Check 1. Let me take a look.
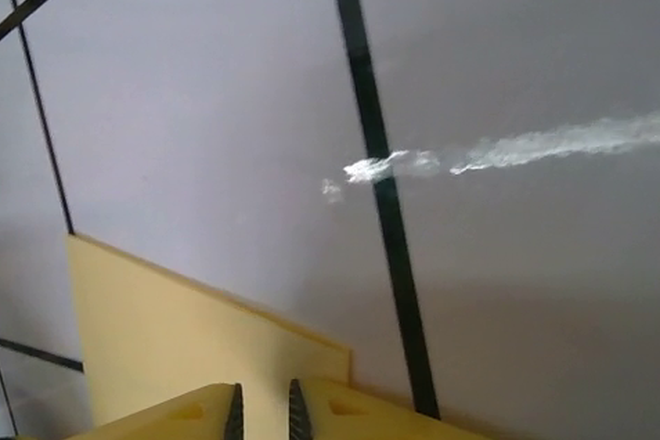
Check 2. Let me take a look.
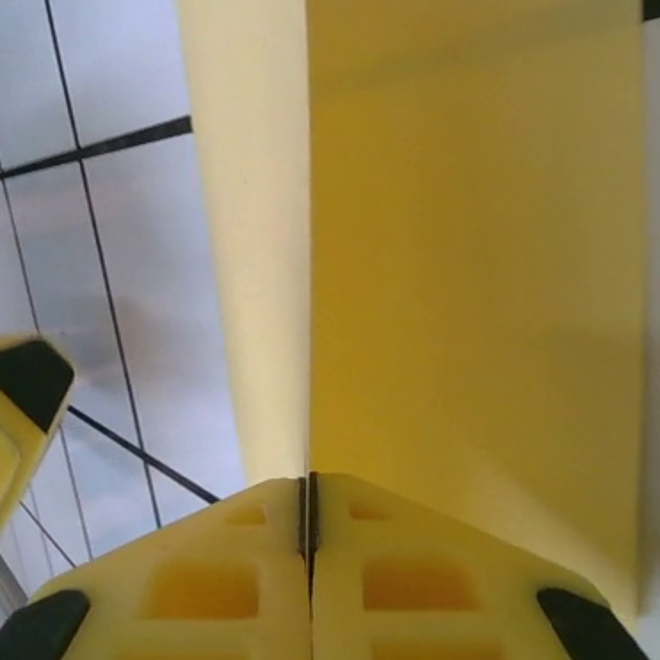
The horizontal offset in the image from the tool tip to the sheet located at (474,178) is 2.2cm right.
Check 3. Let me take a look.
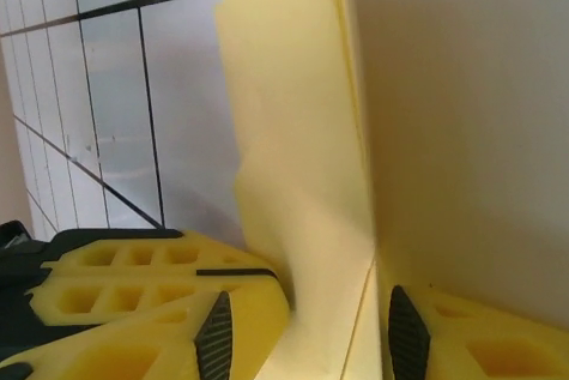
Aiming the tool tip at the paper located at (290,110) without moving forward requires 0.5cm left and 2.5cm up.
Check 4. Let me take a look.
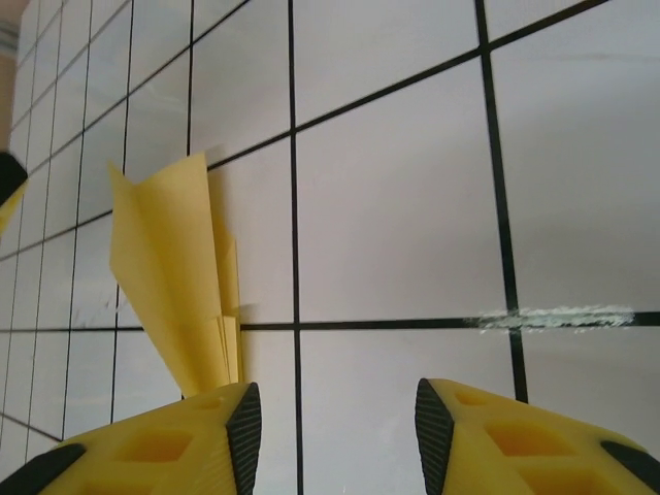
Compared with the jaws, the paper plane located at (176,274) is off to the left.
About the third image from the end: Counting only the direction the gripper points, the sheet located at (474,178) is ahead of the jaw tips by 2.2cm.
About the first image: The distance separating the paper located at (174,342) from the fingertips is 3.7cm.
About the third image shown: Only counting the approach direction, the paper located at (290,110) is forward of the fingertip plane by 4.3cm.
